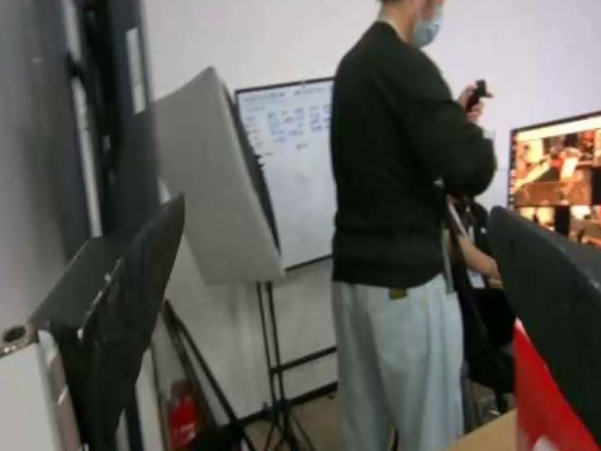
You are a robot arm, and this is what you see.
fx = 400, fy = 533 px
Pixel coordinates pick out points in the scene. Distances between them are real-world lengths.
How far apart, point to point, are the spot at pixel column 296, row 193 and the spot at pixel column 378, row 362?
1.56 m.

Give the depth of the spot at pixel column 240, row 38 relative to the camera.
2.72 m.

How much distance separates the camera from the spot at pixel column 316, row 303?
2.91 m.

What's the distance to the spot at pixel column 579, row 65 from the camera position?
3.28 m.

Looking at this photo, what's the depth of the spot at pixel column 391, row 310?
1.15 m.

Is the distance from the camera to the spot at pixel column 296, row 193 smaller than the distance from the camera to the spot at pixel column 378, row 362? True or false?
False.

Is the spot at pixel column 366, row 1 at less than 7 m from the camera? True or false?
True.

